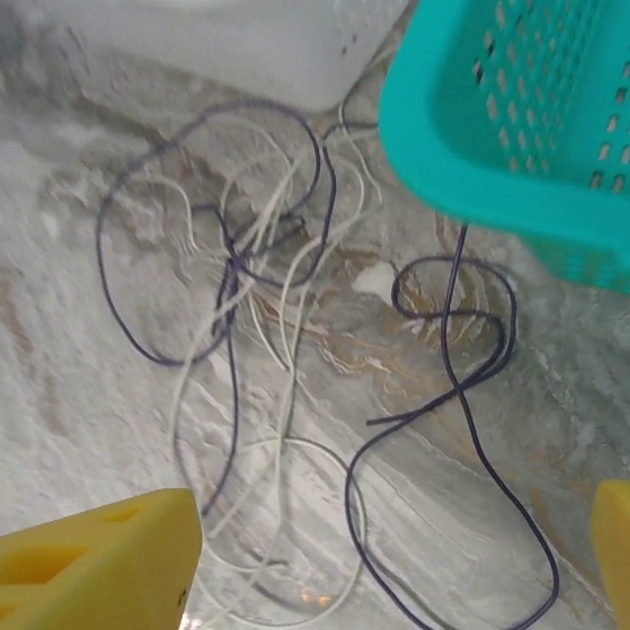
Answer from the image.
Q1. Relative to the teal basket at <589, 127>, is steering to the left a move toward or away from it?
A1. away from

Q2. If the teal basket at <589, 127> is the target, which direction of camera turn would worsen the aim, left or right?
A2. left

